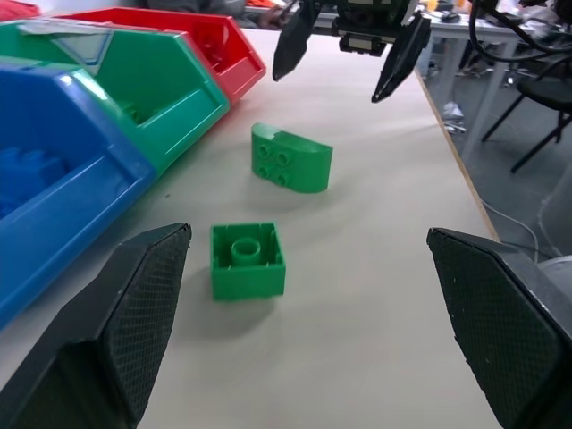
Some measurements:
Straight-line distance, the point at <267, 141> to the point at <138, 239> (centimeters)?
16.0
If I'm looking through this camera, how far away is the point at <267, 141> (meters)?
0.231
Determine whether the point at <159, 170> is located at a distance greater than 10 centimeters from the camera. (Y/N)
Y.
